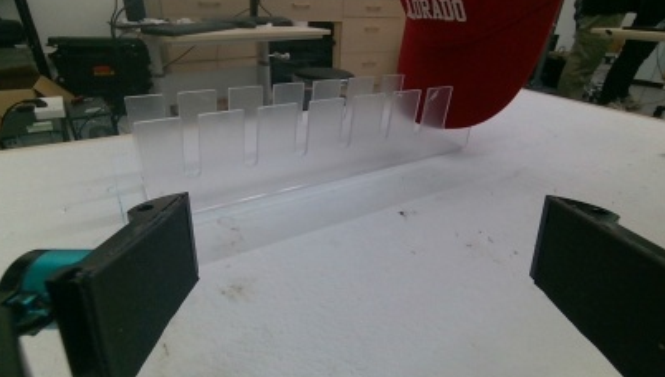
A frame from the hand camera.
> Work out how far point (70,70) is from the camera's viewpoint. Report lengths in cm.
227.2
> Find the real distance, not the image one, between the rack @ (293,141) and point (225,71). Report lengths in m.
1.834
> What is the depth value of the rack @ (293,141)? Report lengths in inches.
10.5
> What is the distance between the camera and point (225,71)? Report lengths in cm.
191.5
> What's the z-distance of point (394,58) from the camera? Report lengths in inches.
125.7
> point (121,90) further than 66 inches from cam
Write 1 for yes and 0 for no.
1
